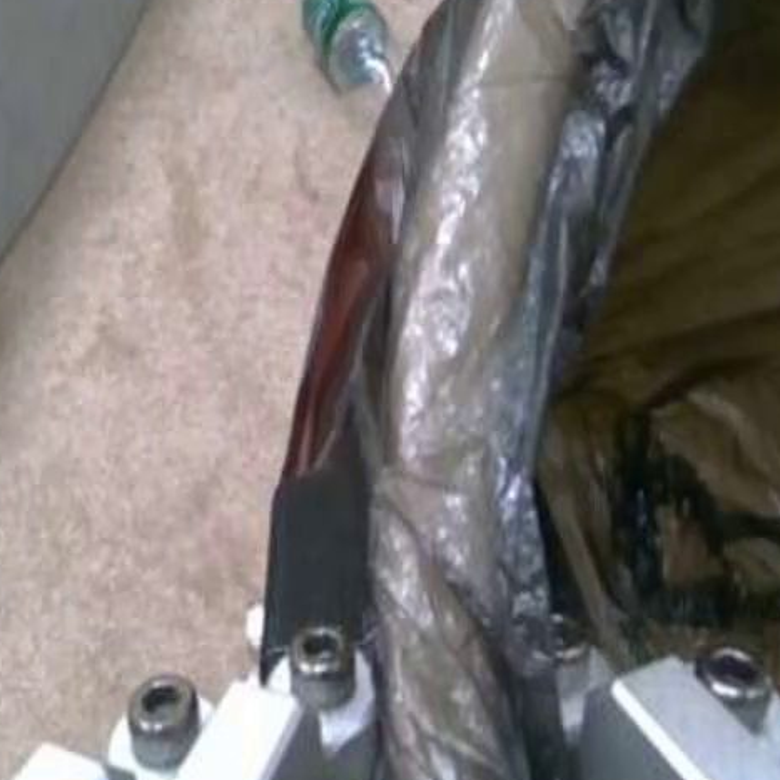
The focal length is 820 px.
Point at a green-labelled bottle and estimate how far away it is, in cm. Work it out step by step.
Position in the image: (344, 22)
Edges: (309, 44), (384, 16)
Apparent size = √((384 - 309)² + (44 - 16)²) = 80 px
Physical size ≈ 7.3 cm
Depth = focal length × physical size / apparent size = 820 × 7.3 / 80 = 74.8 cm
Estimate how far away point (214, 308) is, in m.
0.669
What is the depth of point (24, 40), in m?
0.641
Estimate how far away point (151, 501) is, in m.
0.579
